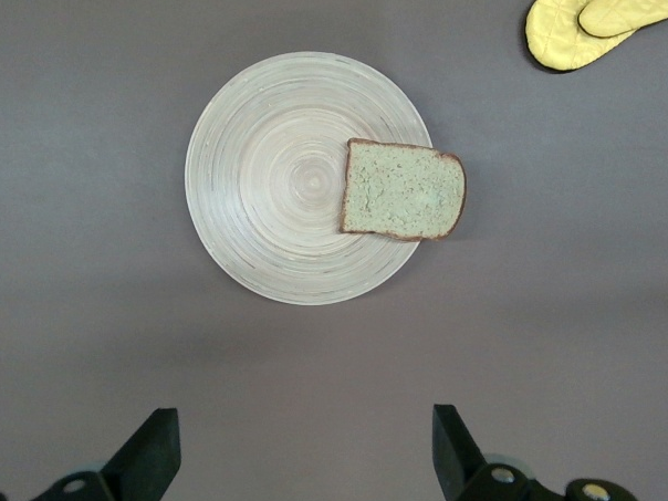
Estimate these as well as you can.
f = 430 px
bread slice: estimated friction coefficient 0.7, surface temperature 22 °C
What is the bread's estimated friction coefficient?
The bread's estimated friction coefficient is 0.7.
Checking: how far is the spot at <497, 124> from my camera right now?
539 millimetres
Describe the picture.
A slice of bread rests over the right edge of a round, whitish plate on a grey surface, with yellow quilted fabric at the top right and dark gripper fingers at the bottom.
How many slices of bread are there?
One slice
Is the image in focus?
Yes, the image looks reasonably sharp, with soft, even lighting.
